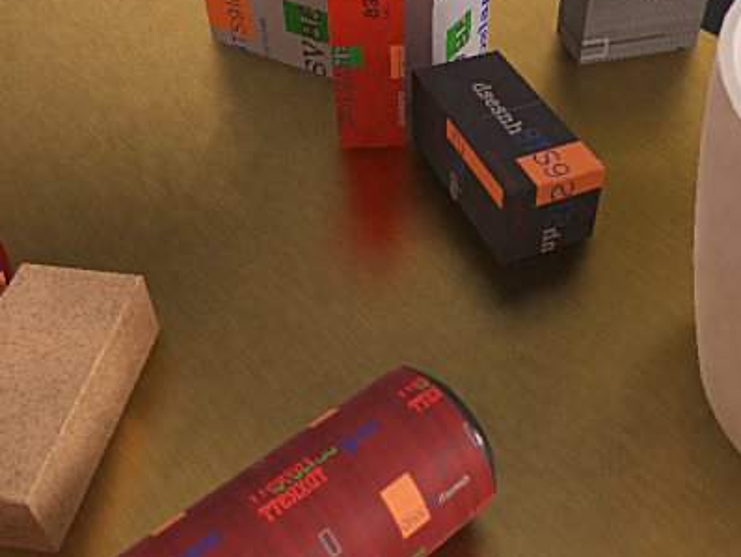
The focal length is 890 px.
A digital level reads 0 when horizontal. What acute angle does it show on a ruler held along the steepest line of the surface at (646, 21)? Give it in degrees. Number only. 90
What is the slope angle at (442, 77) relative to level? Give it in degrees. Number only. 0
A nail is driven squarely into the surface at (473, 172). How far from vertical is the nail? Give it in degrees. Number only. 90
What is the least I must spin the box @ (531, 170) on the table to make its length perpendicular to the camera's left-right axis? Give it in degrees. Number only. 19
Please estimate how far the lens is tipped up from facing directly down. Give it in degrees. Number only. 44
